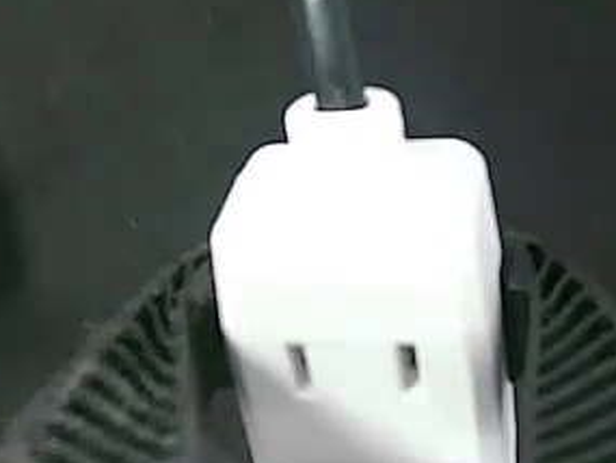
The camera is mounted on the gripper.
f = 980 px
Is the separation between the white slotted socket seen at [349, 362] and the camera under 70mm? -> no
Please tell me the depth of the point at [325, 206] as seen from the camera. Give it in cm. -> I'd say 11.4cm.
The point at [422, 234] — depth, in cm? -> Close to 10.9cm.
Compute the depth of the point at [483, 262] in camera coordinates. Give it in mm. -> Estimated at 113mm.
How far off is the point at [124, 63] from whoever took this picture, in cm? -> 21.5cm from the camera.
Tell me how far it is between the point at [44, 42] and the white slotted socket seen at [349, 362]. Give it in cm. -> They're about 13.0cm apart.
